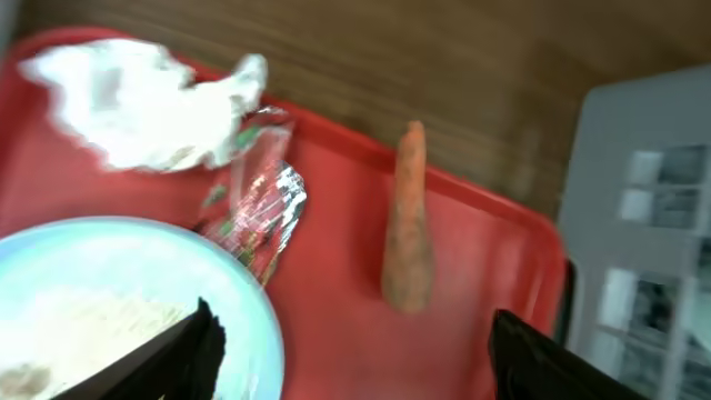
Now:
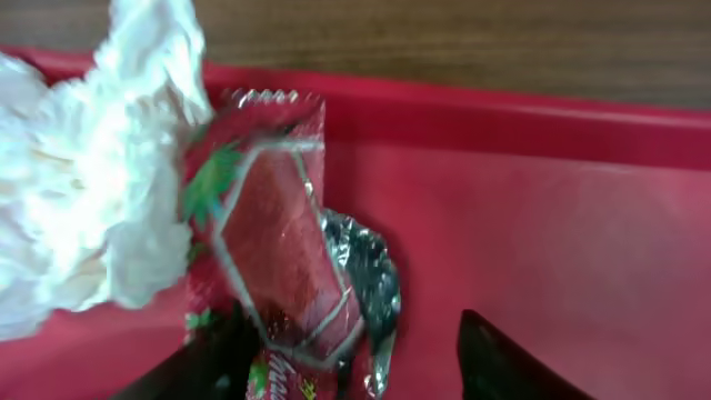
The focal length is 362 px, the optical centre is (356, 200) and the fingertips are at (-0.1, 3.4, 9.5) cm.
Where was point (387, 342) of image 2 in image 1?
[292, 223]
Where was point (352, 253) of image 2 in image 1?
[289, 181]
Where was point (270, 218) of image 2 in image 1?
[265, 155]
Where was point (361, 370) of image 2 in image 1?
[280, 234]
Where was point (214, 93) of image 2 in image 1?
[260, 103]
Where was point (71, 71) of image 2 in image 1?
[210, 78]
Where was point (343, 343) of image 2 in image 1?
[272, 220]
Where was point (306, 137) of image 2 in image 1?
[284, 129]
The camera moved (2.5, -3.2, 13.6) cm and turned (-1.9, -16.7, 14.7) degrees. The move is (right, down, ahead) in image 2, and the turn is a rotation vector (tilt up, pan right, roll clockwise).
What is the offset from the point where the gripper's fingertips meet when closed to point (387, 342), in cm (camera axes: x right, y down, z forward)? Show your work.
In image 1: (292, 223)
Lens distortion: small
With the camera's turn undone = (292, 223) rotated by (1.9, 16.7, -14.7) degrees = (404, 213)
Parallax in y = 213 - 342 = -129 px
Pixels from centre = 213 - 200 = 13 px
Depth = (focal length * move down - pixels from centre * move ahead) / parallax = (362 * (-3.2) - 13 * 13.6) / (-129) = (-1158.4 - 176.8) / (-129) = -1335.2 / (-129) = 10.4 cm
Right of the camera = (x - centre x) * depth / focal length = (387 - 356) * 10.4 / 362 = 0.9 cm
Down from the camera = (y - centre y) * depth / focal length = (342 - 200) * 10.4 / 362 = 4.1 cm
From the fingertips = (right, down, depth) - fingertips = (0.9, 4.1, 10.4) - (-0.1, 3.4, 9.5) = (1.0, 0.7, 0.9) cm
Between the fingers? maybe
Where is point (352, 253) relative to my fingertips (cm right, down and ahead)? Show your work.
In image 1: (289, 181)
Lens distortion: small
With the camera's turn undone = (289, 181) rotated by (1.9, 16.7, -14.7) degrees = (390, 173)
Parallax in y = 173 - 253 = -80 px
Pixels from centre = 173 - 200 = -27 px
Depth = (focal length * move down - pixels from centre * move ahead) / parallax = (362 * (-3.2) - (-27) * 13.6) / (-80) = (-1158.4 - (-367.2)) / (-80) = -791.2 / (-80) = 9.9 cm
Right of the camera = (x - centre x) * depth / focal length = (352 - 356) * 9.9 / 362 = -0.1 cm
Down from the camera = (y - centre y) * depth / focal length = (253 - 200) * 9.9 / 362 = 1.4 cm
From the fingertips = (right, down, depth) - fingertips = (-0.1, 1.4, 9.9) - (-0.1, 3.4, 9.5) = (0.0, -2.0, 0.4) cm
Between the fingers? maybe
